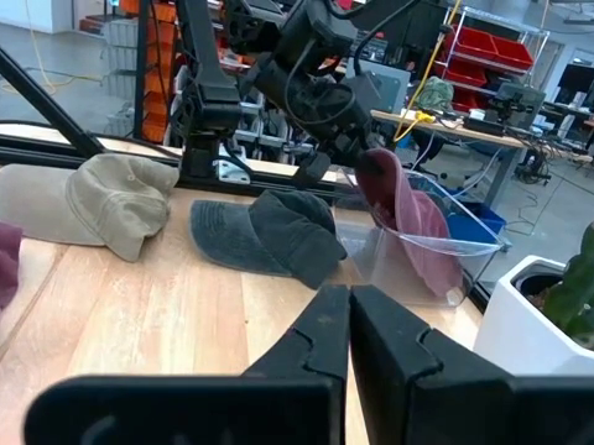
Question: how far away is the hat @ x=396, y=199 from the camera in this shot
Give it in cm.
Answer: 42.7

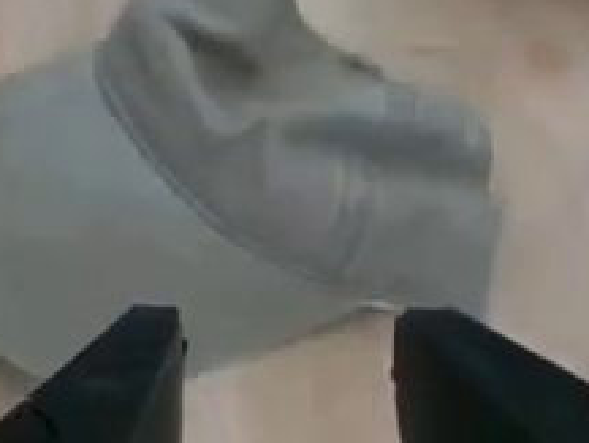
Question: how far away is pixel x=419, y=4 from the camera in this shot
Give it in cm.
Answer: 42.6

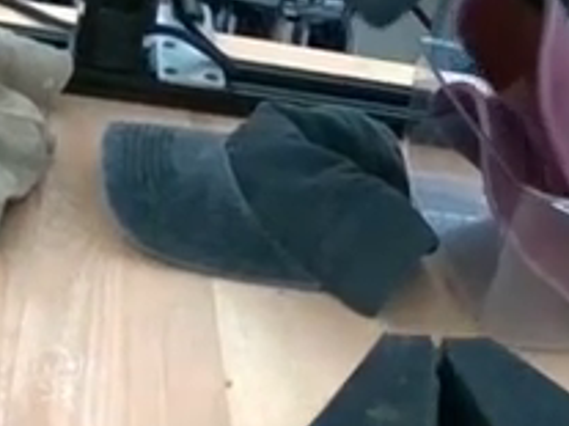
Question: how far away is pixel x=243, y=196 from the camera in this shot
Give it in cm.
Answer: 50.0

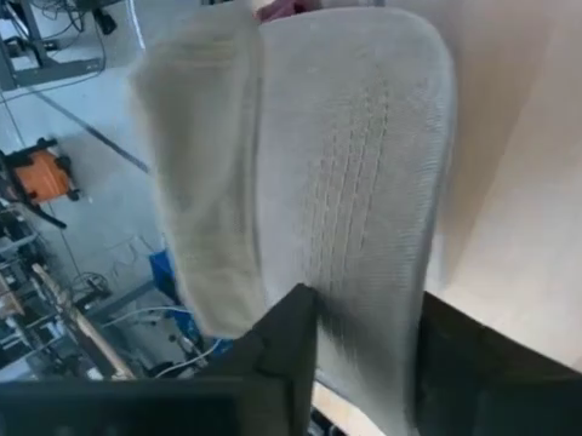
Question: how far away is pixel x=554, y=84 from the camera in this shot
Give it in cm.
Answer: 18.3

